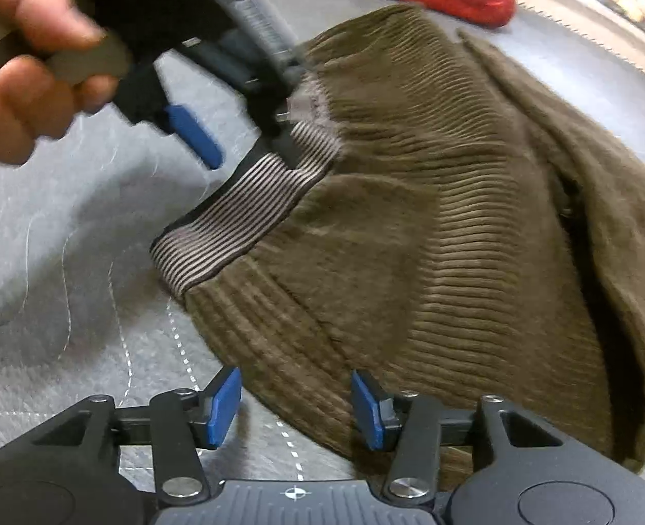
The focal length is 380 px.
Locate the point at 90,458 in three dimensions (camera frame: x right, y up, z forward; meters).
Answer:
(-0.044, -0.037, 0.056)

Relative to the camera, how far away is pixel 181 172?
278 mm

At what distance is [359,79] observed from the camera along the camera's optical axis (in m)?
0.331

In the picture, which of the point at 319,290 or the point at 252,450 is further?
the point at 319,290

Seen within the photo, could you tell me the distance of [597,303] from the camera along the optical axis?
217 mm

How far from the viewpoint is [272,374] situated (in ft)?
0.601

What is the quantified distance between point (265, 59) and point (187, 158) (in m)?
0.168

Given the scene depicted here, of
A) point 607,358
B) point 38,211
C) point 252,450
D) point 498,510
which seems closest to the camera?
point 498,510

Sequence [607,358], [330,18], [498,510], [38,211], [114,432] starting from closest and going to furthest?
1. [498,510]
2. [114,432]
3. [607,358]
4. [38,211]
5. [330,18]

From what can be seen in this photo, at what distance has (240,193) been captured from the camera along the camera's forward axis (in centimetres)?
23.3

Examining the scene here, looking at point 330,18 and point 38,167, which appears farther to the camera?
point 330,18

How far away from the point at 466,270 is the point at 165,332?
17.8 centimetres

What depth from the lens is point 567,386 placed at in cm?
19.9

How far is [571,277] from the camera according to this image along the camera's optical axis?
241mm

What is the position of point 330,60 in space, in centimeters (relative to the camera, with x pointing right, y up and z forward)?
(1.1, 19.8, 34.0)

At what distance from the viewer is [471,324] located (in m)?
0.200

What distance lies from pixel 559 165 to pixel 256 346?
26.5 centimetres

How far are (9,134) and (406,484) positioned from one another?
0.174 metres

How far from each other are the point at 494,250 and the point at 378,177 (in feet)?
0.314

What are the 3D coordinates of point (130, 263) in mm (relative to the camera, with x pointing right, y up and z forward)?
(-121, 1, 222)

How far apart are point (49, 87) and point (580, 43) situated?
1186 mm

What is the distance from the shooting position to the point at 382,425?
9.0 centimetres

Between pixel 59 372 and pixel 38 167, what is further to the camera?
pixel 38 167
